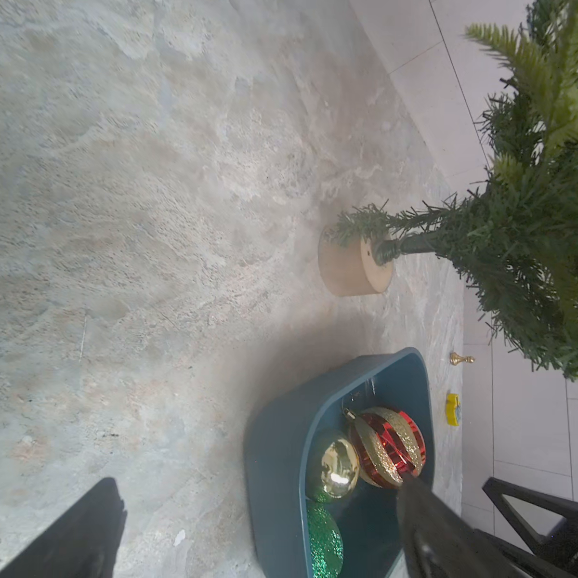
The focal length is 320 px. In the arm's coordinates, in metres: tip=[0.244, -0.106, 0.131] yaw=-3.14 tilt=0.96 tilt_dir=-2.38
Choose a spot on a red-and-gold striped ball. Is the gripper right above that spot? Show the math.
Red-and-gold striped ball: pixel (385, 436)
Spot straight below the gripper: (104, 422)
Offset right in the image ≈ 0.237 m
Offset up in the image ≈ -0.040 m
Image right, in the arm's axes = (cos(yaw), sin(yaw)) = (cos(-3.14), sin(-3.14)) = (-1.000, -0.002)
Image up, in the arm's axes = (-sin(yaw), cos(yaw)) = (0.002, -1.000)
Move = offset right × image right + offset up × image up = 0.237 × (-1.000, -0.002) + (-0.040) × (0.002, -1.000) = (-0.237, 0.040) m
Target = tip + move = (0.244, -0.106) + (-0.237, 0.040) = (0.007, -0.066) m
Distance to move = √((-0.237)² + 0.040²) = 0.240 m
Lined up (within 0.02 m)? 0.240 ≥ 0.02, so no
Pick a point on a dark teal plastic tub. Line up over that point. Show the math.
Dark teal plastic tub: pixel (276, 522)
Spot straight below the gripper: (104, 422)
Offset right in the image ≈ 0.105 m
Offset up in the image ≈ -0.073 m
Image right, in the arm's axes = (cos(yaw), sin(yaw)) = (cos(-3.14), sin(-3.14)) = (-1.000, -0.002)
Image up, in the arm's axes = (-sin(yaw), cos(yaw)) = (0.002, -1.000)
Move = offset right × image right + offset up × image up = 0.105 × (-1.000, -0.002) + (-0.073) × (0.002, -1.000) = (-0.105, 0.073) m
Target = tip + move = (0.244, -0.106) + (-0.105, 0.073) = (0.139, -0.033) m
Distance to move = √((-0.105)² + 0.073²) = 0.128 m
Lined up to begin with (within 0.02 m)? 0.128 ≥ 0.02, so no
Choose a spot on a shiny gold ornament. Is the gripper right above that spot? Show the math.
Shiny gold ornament: pixel (334, 466)
Spot straight below the gripper: (104, 422)
Offset right in the image ≈ 0.166 m
Offset up in the image ≈ -0.051 m
Image right, in the arm's axes = (cos(yaw), sin(yaw)) = (cos(-3.14), sin(-3.14)) = (-1.000, -0.002)
Image up, in the arm's axes = (-sin(yaw), cos(yaw)) = (0.002, -1.000)
Move = offset right × image right + offset up × image up = 0.166 × (-1.000, -0.002) + (-0.051) × (0.002, -1.000) = (-0.166, 0.051) m
Target = tip + move = (0.244, -0.106) + (-0.166, 0.051) = (0.078, -0.055) m
Distance to move = √((-0.166)² + 0.051²) = 0.174 m
Lined up (within 0.02 m)? 0.174 ≥ 0.02, so no
